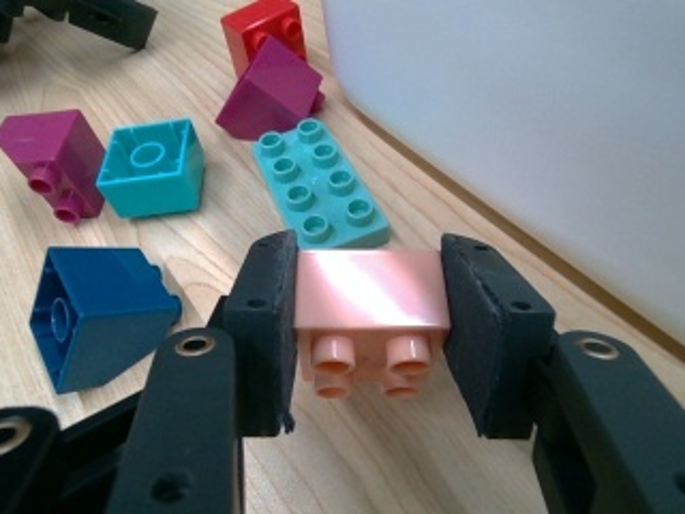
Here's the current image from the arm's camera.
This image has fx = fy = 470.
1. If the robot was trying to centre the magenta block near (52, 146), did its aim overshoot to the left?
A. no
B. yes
A.
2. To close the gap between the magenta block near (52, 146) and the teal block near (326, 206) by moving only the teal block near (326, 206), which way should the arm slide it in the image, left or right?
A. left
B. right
A.
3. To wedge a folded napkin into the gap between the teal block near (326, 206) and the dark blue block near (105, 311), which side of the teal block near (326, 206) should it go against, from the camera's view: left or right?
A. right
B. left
B.
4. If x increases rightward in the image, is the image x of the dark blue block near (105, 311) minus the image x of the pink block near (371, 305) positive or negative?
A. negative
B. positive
A.
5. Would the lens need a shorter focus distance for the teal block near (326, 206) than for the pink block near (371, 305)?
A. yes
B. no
B.
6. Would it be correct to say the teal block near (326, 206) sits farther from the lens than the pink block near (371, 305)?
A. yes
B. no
A.
